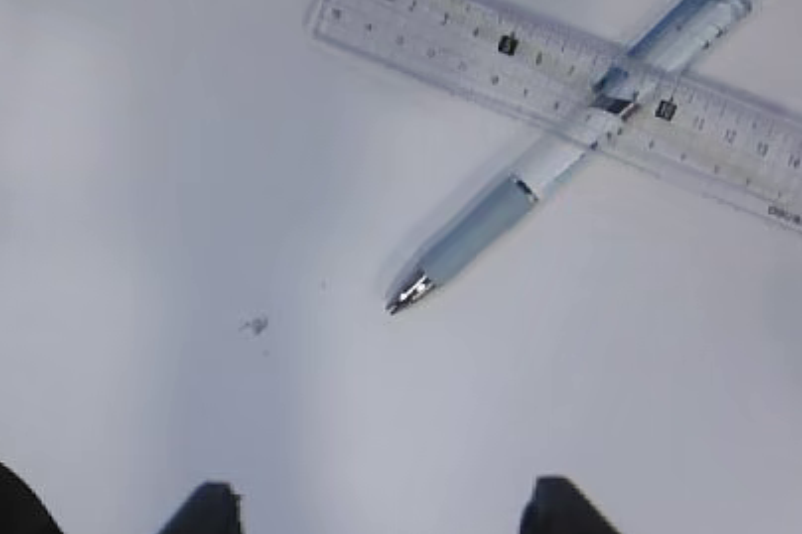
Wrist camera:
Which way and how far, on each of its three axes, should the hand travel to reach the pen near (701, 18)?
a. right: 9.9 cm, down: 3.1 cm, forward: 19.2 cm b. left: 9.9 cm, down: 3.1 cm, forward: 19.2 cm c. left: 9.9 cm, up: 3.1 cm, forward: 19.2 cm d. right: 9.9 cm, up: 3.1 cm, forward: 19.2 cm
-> d
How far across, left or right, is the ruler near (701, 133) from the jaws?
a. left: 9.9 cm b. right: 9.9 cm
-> b
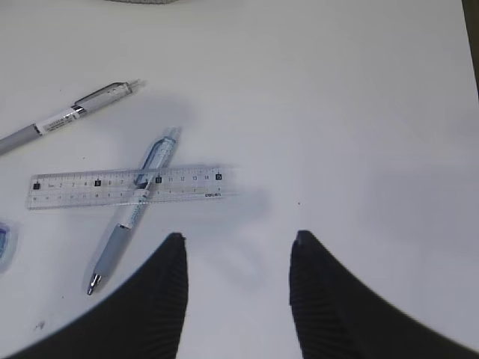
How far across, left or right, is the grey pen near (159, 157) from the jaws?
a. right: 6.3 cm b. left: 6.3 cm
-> b
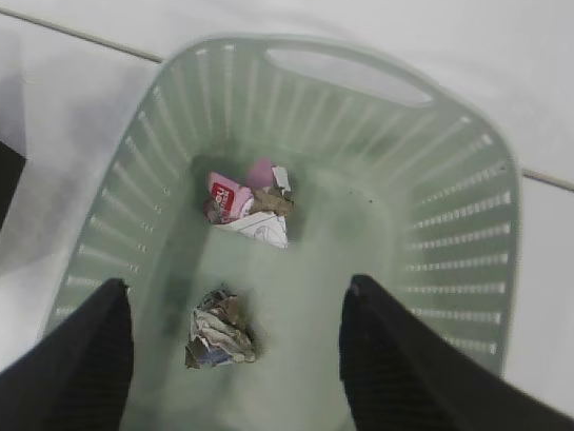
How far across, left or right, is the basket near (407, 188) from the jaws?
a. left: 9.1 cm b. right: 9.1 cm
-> b
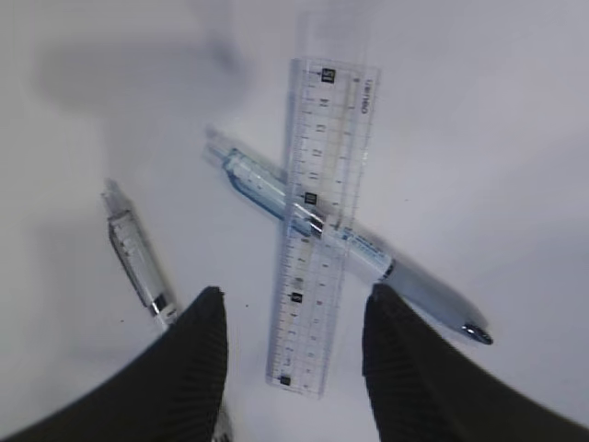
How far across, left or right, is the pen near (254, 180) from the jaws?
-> left: 1.5 cm
